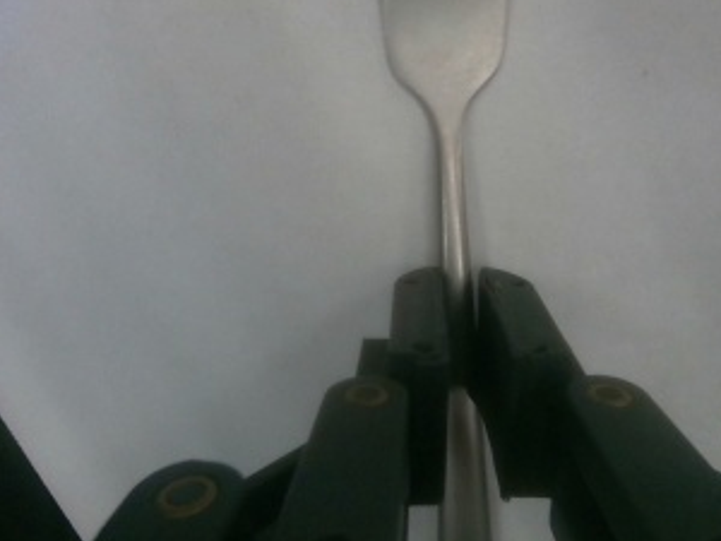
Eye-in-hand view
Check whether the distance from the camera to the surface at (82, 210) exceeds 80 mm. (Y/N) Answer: Y
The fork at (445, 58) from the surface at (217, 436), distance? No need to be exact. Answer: 92 mm
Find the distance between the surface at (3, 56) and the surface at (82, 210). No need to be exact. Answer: 34 mm
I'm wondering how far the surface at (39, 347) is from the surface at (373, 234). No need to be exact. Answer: 78 mm
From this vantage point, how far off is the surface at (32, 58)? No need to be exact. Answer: 112 mm
